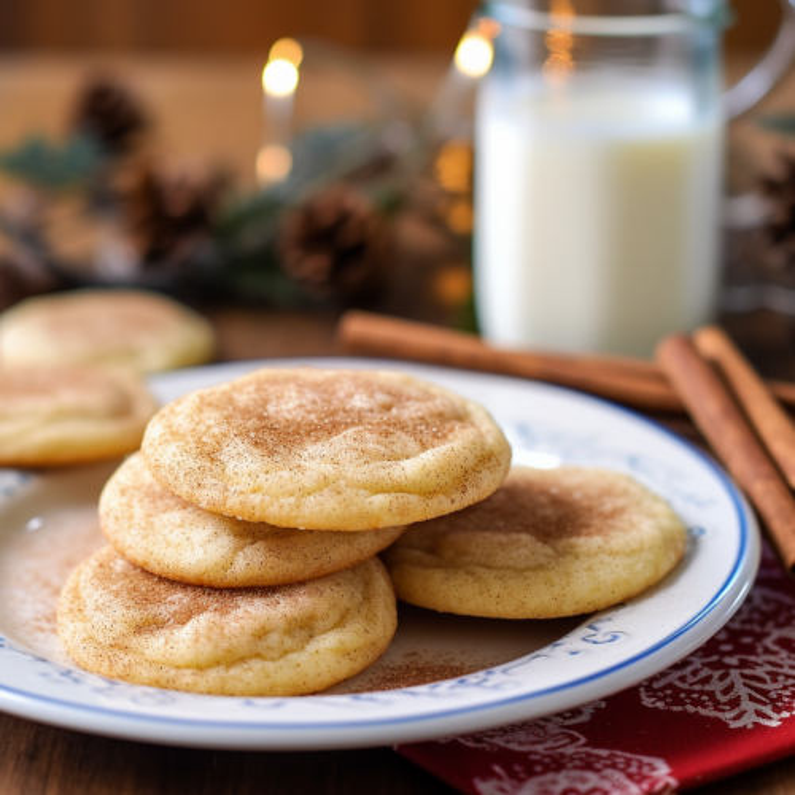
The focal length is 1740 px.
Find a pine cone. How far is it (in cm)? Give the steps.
Pixel: (334, 245)
Endpoints: (328, 298), (341, 185)
Apparent size = √((341 − 328)² + (298 − 185)²) = 114 px
True size ≈ 4.0 cm
Depth = focal length × true size / apparent size = 1740 × 4.0 / 114 = 61.1 cm
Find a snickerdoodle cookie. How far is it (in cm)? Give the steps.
Pixel: (328, 450)
Endpoints: (143, 444), (509, 453)
Apparent size = √((509 − 143)² + (453 − 444)²) = 366 px
True size ≈ 7.8 cm
Depth = focal length × true size / apparent size = 1740 × 7.8 / 366 = 37.1 cm
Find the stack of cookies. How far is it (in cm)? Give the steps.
Pixel: (272, 528)
Endpoints: (72, 655), (469, 401)
Apparent size = √((469 − 72)² + (655 − 401)²) = 471 px
True size ≈ 10.0 cm
Depth = focal length × true size / apparent size = 1740 × 10.0 / 471 = 36.9 cm
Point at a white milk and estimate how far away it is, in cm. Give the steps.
Pixel: (597, 218)
Endpoints: (568, 349), (622, 88)
Apparent size = √((622 − 568)² + (349 − 88)²) = 267 px
True size ≈ 8.1 cm
Depth = focal length × true size / apparent size = 1740 × 8.1 / 267 = 52.8 cm
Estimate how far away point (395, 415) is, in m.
0.385
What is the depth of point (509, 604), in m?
0.376
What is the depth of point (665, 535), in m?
0.390
